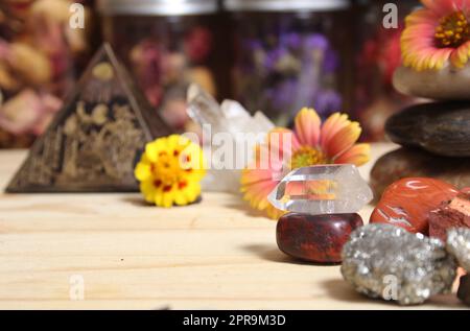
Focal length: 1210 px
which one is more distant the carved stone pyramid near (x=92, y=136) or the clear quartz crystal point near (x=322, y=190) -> The carved stone pyramid
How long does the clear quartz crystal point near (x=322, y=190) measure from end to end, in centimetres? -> ~3.6 centimetres
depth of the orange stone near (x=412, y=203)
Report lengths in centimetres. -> ~43.1 centimetres
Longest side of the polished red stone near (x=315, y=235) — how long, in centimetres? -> ~3.0 centimetres
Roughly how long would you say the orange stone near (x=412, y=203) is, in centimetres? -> ~3.2 centimetres
